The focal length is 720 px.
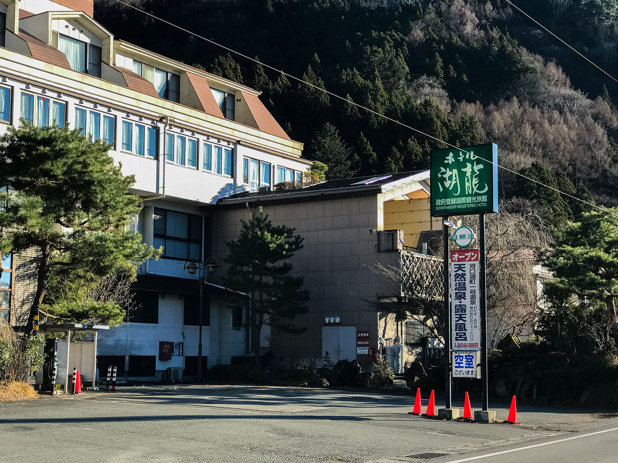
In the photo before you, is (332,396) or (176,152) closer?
(332,396)

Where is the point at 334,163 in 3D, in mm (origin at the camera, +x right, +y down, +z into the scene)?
(2278, -6150, 64312)

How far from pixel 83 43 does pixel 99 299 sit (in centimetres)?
1286

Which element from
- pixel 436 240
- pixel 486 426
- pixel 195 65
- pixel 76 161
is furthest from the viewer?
pixel 195 65

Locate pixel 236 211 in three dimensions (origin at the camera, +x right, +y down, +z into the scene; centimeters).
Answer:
(-362, -101, 3562)

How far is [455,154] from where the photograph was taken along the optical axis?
18.8 metres

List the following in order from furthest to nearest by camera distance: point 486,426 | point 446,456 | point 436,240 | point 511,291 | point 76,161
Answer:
1. point 436,240
2. point 511,291
3. point 76,161
4. point 486,426
5. point 446,456

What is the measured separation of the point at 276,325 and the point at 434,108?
47.8 m

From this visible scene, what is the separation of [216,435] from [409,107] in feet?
205

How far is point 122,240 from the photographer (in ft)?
72.8

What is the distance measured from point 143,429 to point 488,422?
8.37m

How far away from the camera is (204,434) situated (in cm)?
1372

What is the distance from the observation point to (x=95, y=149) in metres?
21.7

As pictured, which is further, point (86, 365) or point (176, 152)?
point (176, 152)

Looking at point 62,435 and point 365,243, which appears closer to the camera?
point 62,435

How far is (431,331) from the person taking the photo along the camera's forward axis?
28.7m

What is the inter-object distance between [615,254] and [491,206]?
9.43 metres

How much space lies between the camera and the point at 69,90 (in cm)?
2942

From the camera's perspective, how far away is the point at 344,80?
241ft

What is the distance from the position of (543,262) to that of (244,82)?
51716mm

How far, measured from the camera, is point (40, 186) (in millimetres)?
21516

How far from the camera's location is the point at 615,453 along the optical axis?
40.3 ft

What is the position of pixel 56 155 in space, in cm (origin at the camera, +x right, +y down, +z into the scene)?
(-737, -221, 2086)
